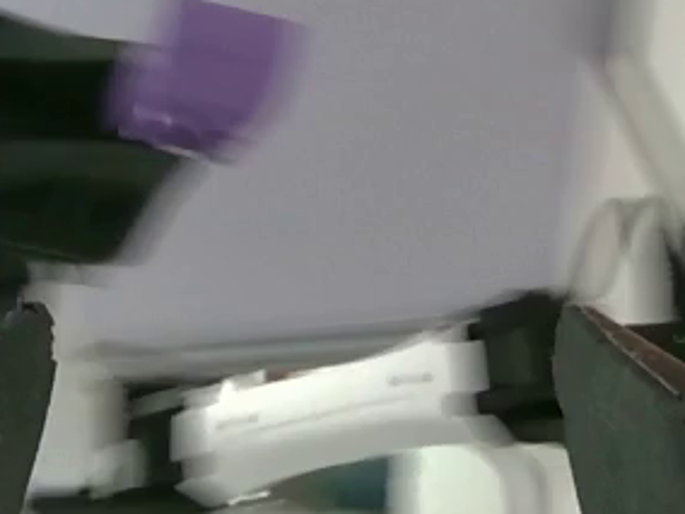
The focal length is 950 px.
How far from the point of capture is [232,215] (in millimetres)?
881

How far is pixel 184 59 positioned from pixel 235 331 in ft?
2.583

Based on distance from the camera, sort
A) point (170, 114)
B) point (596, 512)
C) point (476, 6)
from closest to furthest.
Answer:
point (596, 512) → point (170, 114) → point (476, 6)

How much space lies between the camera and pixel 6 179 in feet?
0.839

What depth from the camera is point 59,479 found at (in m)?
0.595

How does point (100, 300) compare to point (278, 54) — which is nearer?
point (278, 54)

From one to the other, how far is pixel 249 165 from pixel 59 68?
58.8 centimetres

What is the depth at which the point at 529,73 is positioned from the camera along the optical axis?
0.781m

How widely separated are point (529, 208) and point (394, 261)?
140mm

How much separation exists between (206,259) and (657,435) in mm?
835

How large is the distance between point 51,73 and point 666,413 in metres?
0.205

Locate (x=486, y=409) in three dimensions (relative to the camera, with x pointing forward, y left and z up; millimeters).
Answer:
(543, -81, -85)

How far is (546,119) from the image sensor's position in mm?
815

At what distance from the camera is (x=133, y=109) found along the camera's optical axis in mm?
221

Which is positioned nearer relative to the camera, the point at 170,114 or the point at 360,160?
the point at 170,114

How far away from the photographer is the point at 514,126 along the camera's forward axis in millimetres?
821

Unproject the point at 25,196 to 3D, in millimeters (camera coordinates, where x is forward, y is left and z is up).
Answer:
(263, 89, 17)

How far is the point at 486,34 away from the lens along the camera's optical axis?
0.755 metres

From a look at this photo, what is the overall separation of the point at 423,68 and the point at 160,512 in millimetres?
402

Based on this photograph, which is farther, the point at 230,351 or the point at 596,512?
the point at 230,351

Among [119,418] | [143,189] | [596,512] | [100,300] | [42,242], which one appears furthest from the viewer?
[100,300]

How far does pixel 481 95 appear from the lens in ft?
2.612

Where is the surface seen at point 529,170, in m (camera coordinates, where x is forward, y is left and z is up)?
(0.855, -0.169, 0.079)
